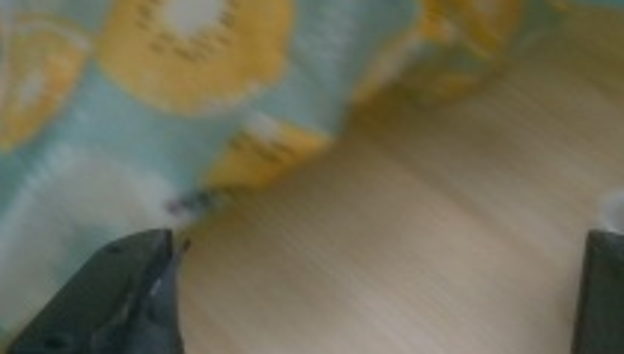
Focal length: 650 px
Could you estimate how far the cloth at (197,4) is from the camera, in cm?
15.5
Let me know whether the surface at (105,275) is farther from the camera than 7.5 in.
No
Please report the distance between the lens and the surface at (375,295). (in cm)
17.8
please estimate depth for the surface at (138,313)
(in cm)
7.8
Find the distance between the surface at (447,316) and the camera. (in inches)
6.8
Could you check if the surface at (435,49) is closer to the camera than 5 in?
No
